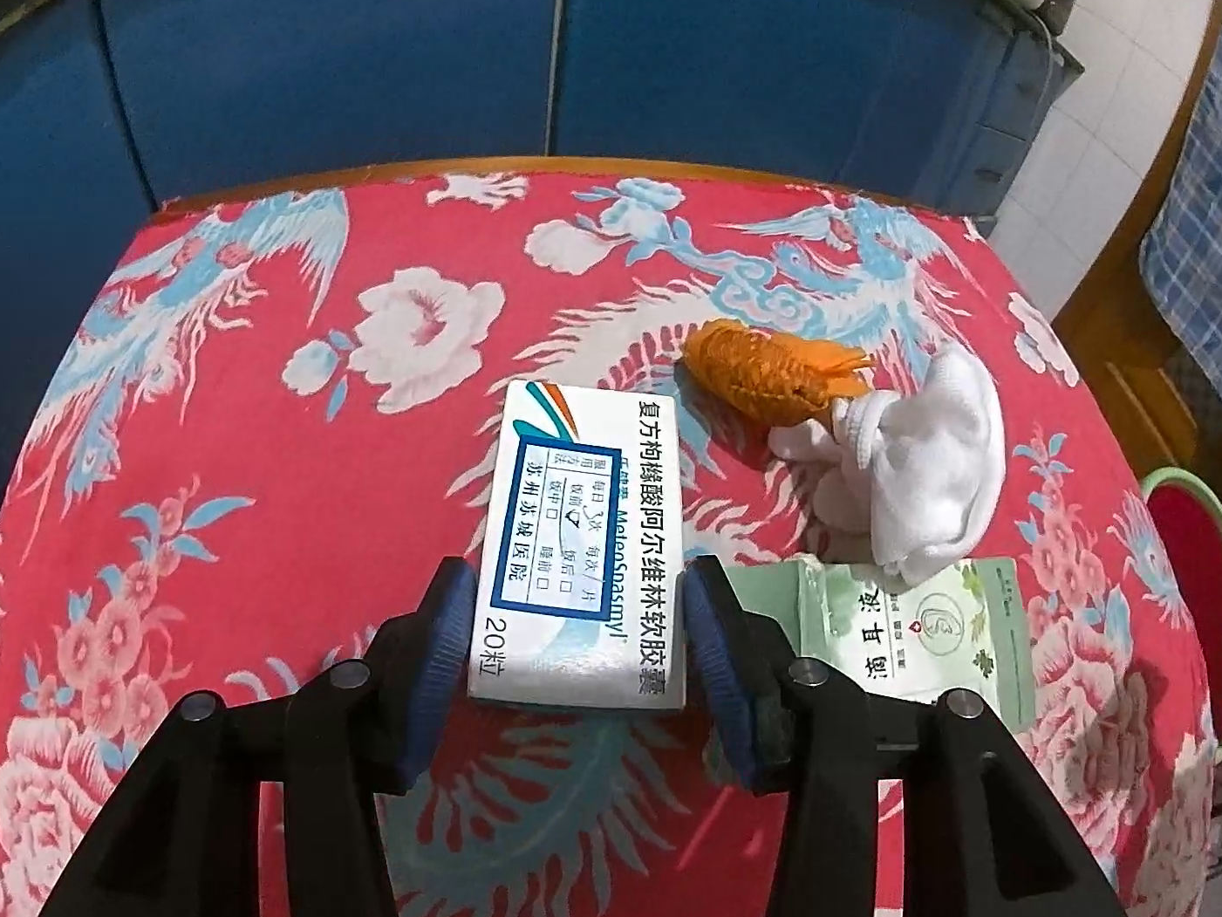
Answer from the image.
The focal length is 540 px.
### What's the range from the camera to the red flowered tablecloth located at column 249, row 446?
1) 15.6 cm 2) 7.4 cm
1

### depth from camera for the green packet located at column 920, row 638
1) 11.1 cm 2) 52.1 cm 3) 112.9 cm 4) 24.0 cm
1

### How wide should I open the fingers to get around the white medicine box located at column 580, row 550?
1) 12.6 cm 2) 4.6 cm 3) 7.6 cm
2

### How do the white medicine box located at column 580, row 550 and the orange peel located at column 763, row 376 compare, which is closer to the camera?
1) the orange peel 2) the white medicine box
2

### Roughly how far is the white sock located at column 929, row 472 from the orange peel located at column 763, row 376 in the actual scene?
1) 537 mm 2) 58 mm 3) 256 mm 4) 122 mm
2

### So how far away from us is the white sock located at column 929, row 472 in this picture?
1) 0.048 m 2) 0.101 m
2

